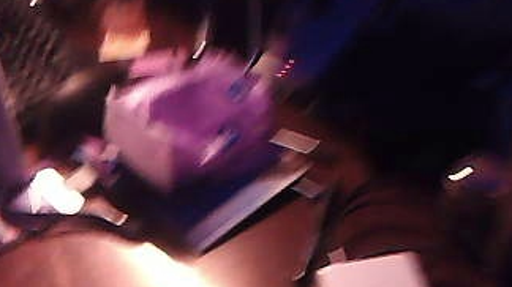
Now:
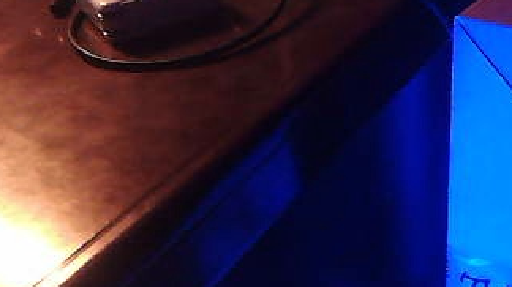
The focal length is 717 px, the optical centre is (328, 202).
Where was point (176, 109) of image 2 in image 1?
out of view
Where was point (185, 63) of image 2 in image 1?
out of view
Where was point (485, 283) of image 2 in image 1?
out of view
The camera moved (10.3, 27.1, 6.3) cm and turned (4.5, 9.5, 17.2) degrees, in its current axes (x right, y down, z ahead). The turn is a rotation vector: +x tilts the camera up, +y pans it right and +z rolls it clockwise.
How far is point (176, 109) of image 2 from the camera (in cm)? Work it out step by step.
Same point in image 1: out of view, so can't triangulate
Depth by eye ≈ 39.3 cm
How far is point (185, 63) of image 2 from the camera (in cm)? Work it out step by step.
Same point in image 1: out of view, so can't triangulate
Depth by eye ≈ 43.5 cm
